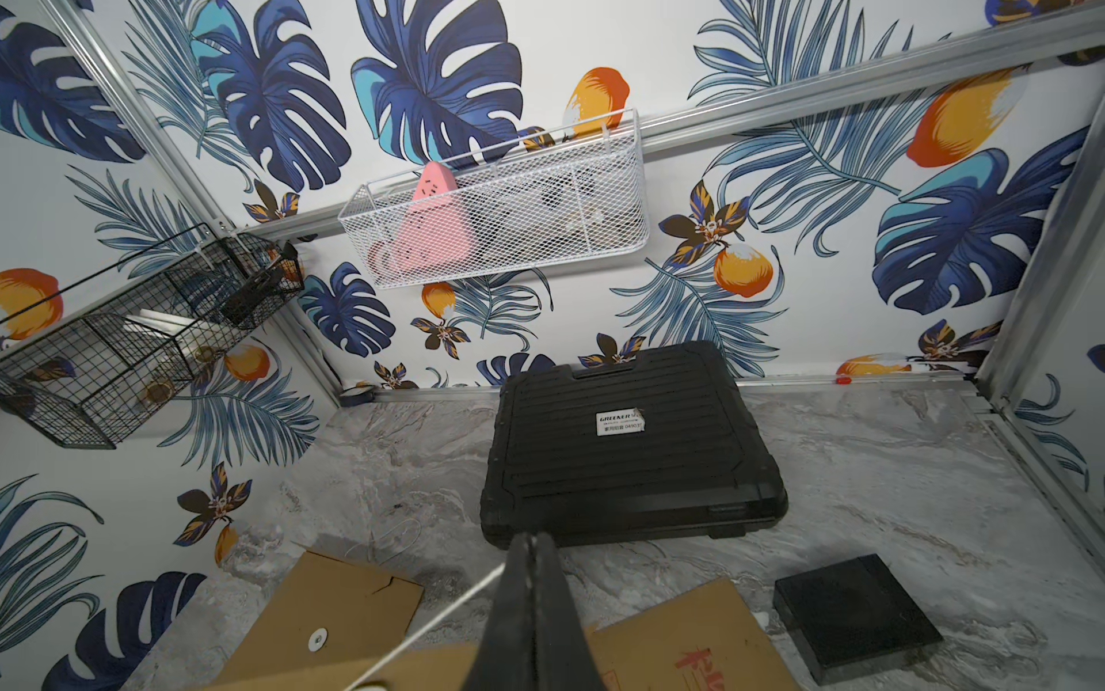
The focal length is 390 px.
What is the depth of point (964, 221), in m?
0.475
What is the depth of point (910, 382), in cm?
58.4
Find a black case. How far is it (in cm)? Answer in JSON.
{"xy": [688, 476], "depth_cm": 46.6}
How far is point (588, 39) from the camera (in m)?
0.448
